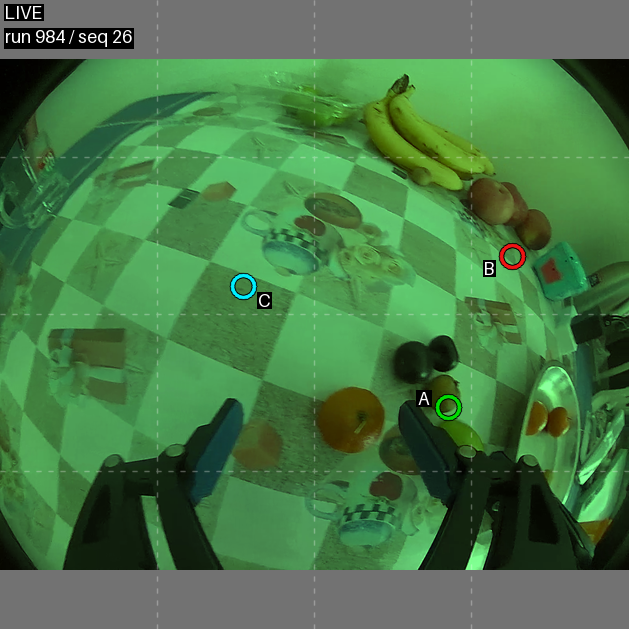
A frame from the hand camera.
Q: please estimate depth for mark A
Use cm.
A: 14.2
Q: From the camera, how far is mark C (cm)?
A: 15.2
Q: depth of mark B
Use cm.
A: 25.7
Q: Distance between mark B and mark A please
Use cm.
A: 28.3
